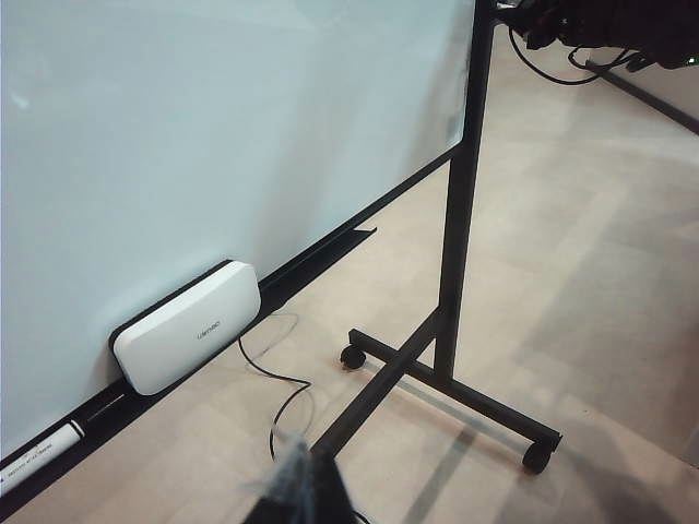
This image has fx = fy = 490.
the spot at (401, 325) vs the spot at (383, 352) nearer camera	The spot at (383, 352)
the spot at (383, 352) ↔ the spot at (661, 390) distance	65.9 cm
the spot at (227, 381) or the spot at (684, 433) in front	The spot at (684, 433)
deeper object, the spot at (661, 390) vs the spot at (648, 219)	The spot at (648, 219)
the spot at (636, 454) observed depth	104.9 cm
